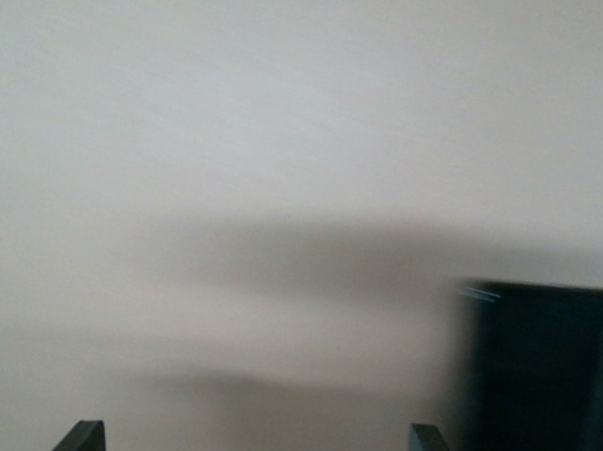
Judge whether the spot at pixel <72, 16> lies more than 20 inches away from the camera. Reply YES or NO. NO.
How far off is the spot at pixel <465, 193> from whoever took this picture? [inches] 8.3 inches.
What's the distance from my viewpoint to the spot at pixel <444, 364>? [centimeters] 21.7 centimeters.
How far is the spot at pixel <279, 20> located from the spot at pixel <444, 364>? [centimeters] 15.7 centimeters.
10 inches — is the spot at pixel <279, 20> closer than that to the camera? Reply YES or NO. YES.
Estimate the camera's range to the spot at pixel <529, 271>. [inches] 8.4 inches.
